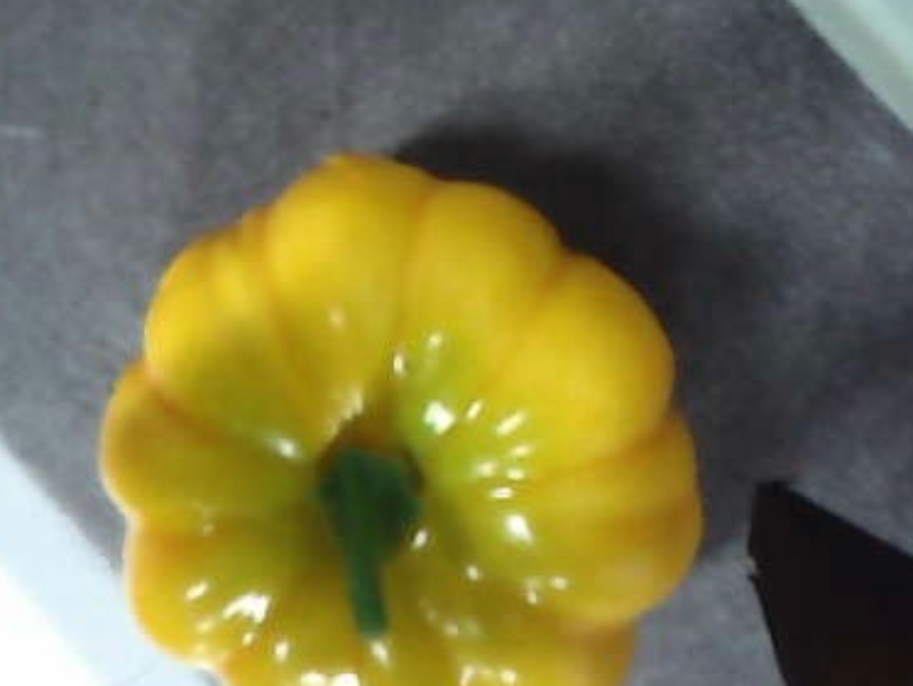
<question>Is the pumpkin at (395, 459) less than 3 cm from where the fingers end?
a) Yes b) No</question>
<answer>a</answer>
